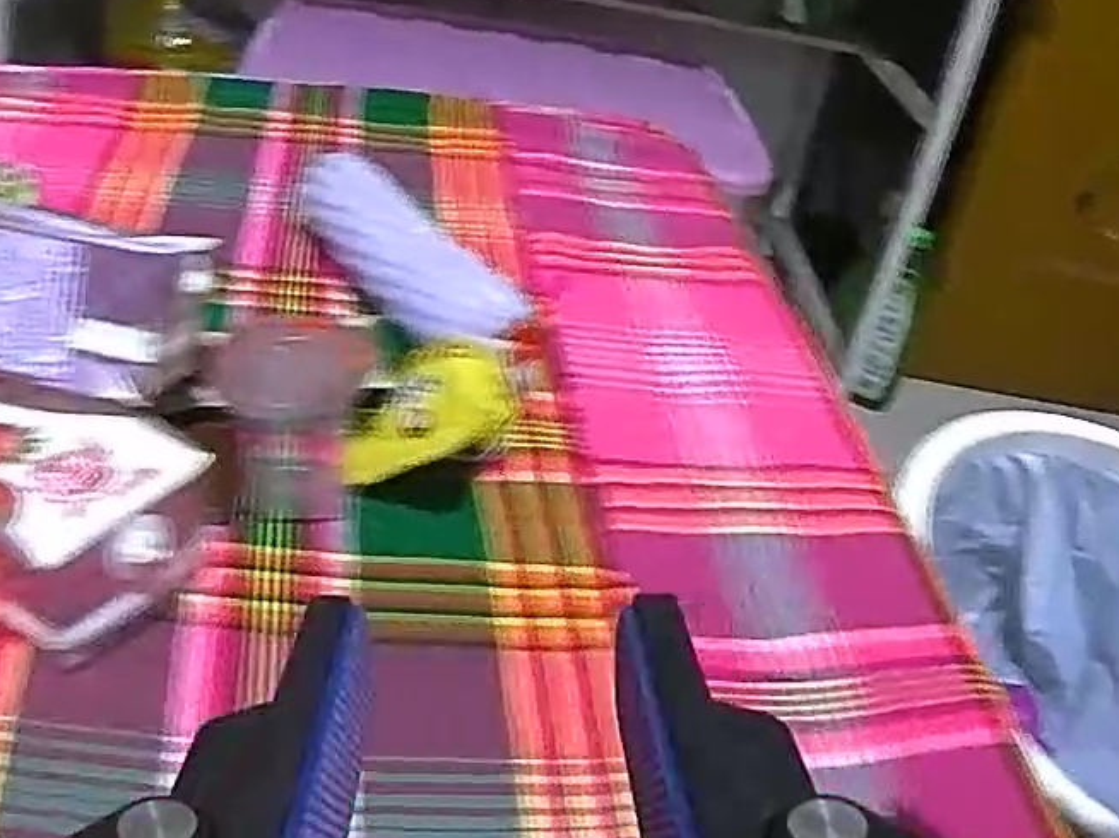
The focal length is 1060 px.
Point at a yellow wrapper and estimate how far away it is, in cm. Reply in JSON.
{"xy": [430, 414], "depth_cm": 27.6}
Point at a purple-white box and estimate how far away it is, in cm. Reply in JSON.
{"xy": [36, 303], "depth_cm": 22.6}
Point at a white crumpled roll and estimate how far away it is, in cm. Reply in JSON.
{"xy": [404, 252], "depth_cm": 34.1}
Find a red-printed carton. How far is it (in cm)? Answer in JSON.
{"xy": [53, 491], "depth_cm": 21.3}
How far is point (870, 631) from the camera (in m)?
0.27
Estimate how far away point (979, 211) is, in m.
1.21
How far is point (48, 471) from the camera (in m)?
0.22
